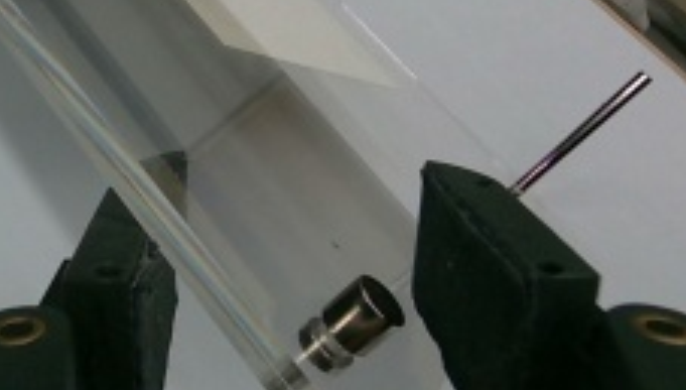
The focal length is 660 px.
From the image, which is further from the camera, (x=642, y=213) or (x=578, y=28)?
(x=578, y=28)

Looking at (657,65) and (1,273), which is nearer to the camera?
(1,273)

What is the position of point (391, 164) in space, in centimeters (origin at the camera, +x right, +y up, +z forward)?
(1.8, 1.2, 27.1)

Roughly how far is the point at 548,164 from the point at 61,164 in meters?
0.184

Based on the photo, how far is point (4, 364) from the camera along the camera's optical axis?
58 mm

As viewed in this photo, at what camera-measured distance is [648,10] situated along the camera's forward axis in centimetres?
200.7

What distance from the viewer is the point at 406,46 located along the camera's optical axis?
0.326 m

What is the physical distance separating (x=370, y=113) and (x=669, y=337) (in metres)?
0.216

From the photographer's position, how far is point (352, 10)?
1.057 ft

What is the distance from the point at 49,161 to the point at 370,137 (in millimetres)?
129

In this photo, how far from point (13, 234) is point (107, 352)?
0.425ft

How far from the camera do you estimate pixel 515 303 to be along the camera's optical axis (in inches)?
3.11

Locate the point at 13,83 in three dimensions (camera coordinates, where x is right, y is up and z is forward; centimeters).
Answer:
(-11.2, 3.8, 20.8)

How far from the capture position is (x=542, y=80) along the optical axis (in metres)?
0.365

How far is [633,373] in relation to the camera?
0.067 metres

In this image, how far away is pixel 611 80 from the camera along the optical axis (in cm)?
40.0
